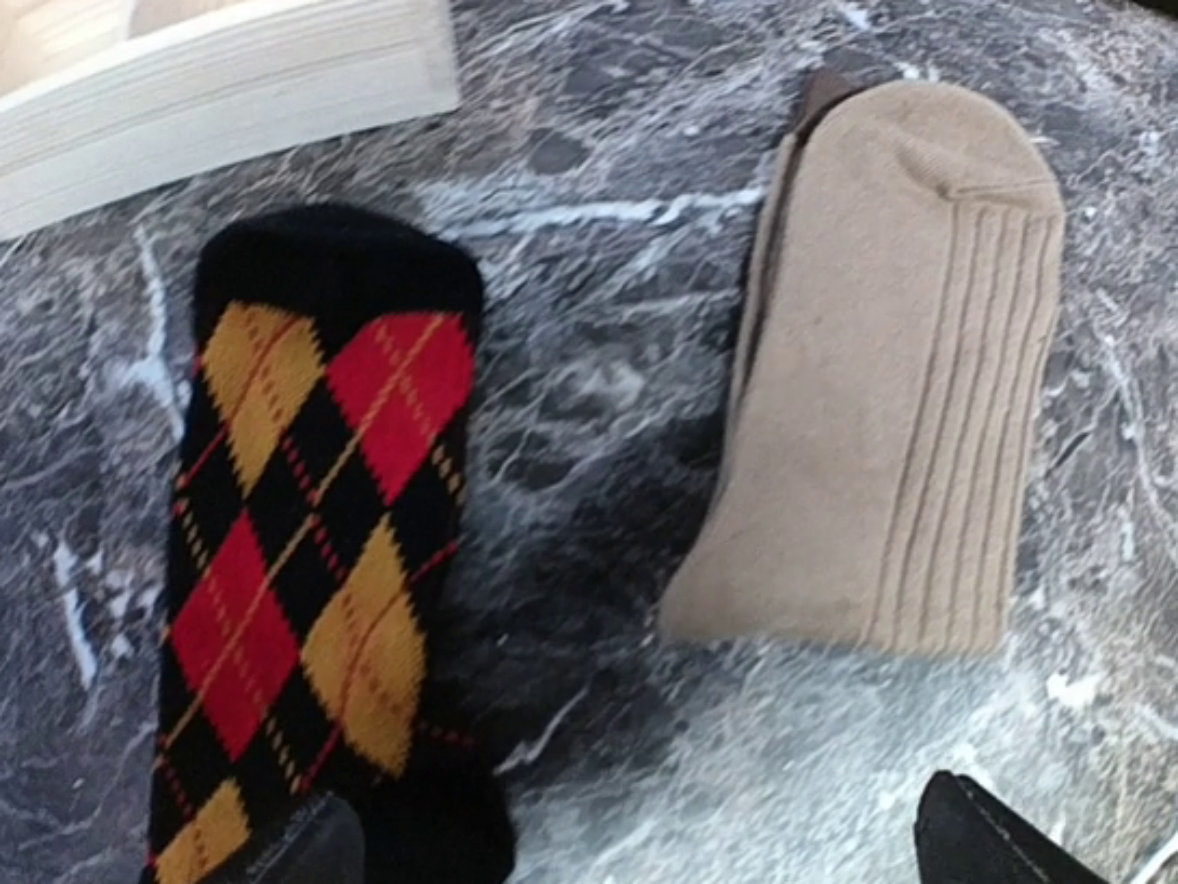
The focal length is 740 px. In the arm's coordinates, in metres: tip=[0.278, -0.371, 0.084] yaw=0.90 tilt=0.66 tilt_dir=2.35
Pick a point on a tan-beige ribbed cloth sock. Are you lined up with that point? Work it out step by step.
Tan-beige ribbed cloth sock: pixel (891, 381)
Going straight down, the gripper lands at: (611, 745)
Gap right in the picture: about 0.068 m
Gap up in the picture: about 0.083 m
Picture right, in the arm's axes = (cos(yaw), sin(yaw)) = (cos(0.90), sin(0.90)) = (0.622, 0.783)
Picture up, in the arm's axes = (-sin(yaw), cos(yaw)) = (-0.783, 0.622)
Move = gap right * picture right + gap up * picture up = 0.068 * (0.622, 0.783) + 0.083 * (-0.783, 0.622) = (-0.023, 0.105) m
Target = tip + move = (0.278, -0.371) + (-0.023, 0.105) = (0.255, -0.266) m
Distance to move = sqrt((-0.023)^2 + 0.105^2) = 0.107 m
Lined up (within 0.02 m)? 0.107 >= 0.02, so no
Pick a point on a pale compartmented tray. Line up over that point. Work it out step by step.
Pale compartmented tray: pixel (191, 29)
Going straight down, the gripper lands at: (611, 745)
Gap right in the picture: about -0.100 m
Gap up in the picture: about 0.157 m
Picture right, in the arm's axes = (cos(yaw), sin(yaw)) = (cos(0.90), sin(0.90)) = (0.622, 0.783)
Picture up, in the arm's axes = (-sin(yaw), cos(yaw)) = (-0.783, 0.622)
Move = gap right * picture right + gap up * picture up = -0.100 * (0.622, 0.783) + 0.157 * (-0.783, 0.622) = (-0.185, 0.019) m
Target = tip + move = (0.278, -0.371) + (-0.185, 0.019) = (0.093, -0.352) m
Distance to move = sqrt((-0.185)^2 + 0.019^2) = 0.186 m
Lined up before the move (within 0.02 m)? 0.186 >= 0.02, so no
